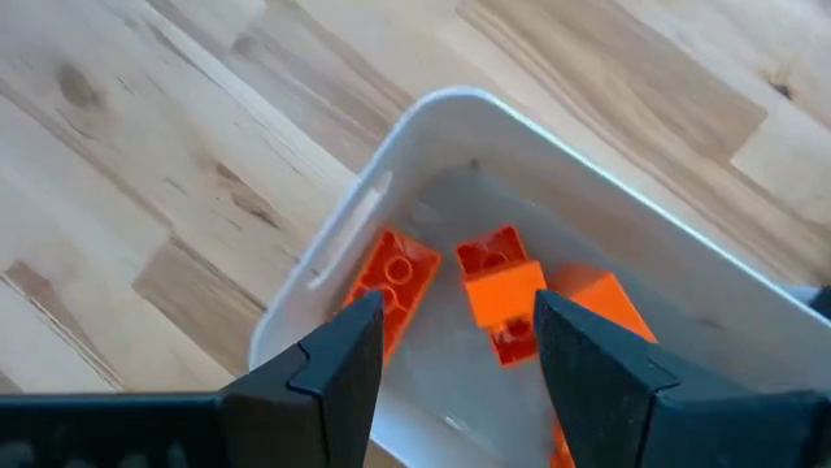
Prompt: Measured only along the gripper's pointing direction, how far away from the fingertips is the orange brick located at (500, 290)? Round it. Answer in a sentence.
Response: Measured along the approach axis, the fingertips are short of the orange brick located at (500, 290) by 6 cm.

Prompt: Along the approach direction, how far must the gripper still advance to reach the orange block located at (399, 268)? Round it. Answer in a sentence.
Response: The approach-axis offset between the TCP and the orange block located at (399, 268) is 9 cm.

Prompt: Does the orange brick located at (500, 290) appear on the left or right relative to the tool tip? Answer in a sentence.
Response: To line up with the orange brick located at (500, 290), the gripper must shift right.

